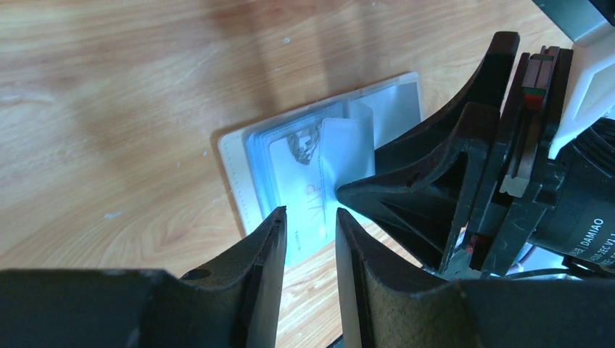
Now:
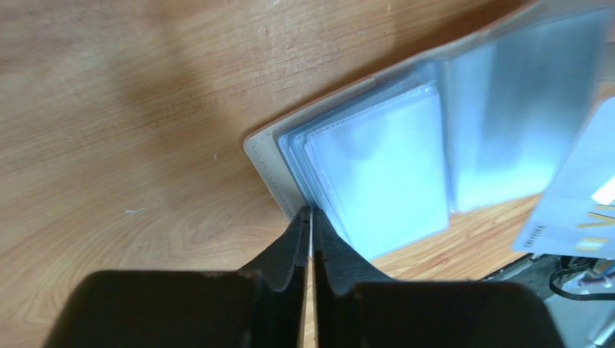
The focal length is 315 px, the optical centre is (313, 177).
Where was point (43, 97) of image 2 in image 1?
[46, 120]
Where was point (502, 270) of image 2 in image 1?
hidden
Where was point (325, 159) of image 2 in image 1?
[264, 159]
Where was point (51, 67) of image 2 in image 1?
[55, 98]
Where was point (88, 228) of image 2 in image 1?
[71, 233]
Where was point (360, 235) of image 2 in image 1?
[302, 224]
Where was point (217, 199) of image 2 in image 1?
[182, 202]
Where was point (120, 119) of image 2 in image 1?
[104, 136]
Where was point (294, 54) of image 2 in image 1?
[232, 84]
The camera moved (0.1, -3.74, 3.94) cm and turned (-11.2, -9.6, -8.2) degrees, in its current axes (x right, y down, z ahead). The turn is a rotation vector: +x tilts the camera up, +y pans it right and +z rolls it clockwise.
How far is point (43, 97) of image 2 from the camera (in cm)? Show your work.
Same point in image 1: (46, 120)
Lens distortion: small
Without the rotation = (46, 120) rotated by (11.2, 9.6, 8.2) degrees = (127, 31)
Parallax in x = 127 - 43 = 84 px
Pixels from centre = 127 - 313 = -186 px
Depth = (focal length · move right - pixels from centre · move ahead) / parallax = (315 · 0.1 - (-186) · 3.94) / 84 = (31.5 - (-732.84)) / 84 = 764.34 / 84 = 9.1 cm
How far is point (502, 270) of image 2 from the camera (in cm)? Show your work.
Same point in image 1: hidden, so can't triangulate
Estimated depth ≈ 28.8 cm
